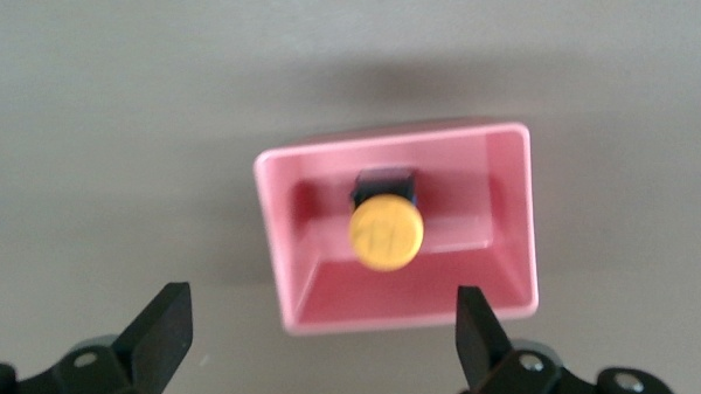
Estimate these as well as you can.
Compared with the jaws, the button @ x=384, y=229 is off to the right.
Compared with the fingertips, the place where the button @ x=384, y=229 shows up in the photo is higher.
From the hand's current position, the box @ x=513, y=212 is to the right.
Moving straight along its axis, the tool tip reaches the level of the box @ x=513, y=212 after 112 mm.
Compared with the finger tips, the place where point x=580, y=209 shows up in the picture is higher.
